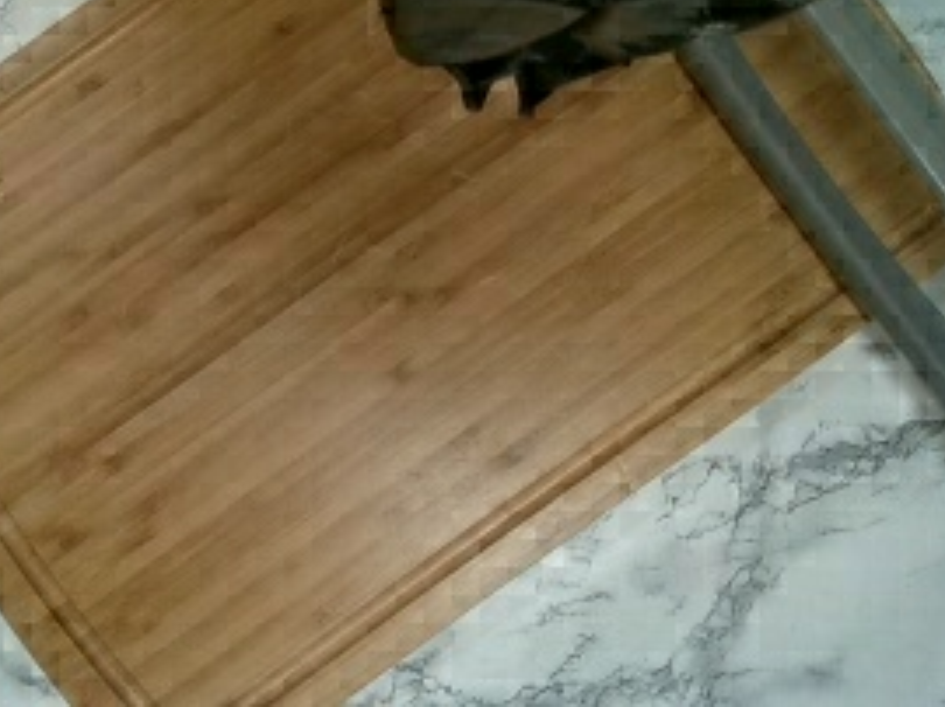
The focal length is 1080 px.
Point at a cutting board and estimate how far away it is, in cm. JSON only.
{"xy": [327, 341], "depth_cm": 43.5}
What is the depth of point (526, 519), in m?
0.417
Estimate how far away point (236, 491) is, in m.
0.431
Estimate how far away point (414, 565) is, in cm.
42.0
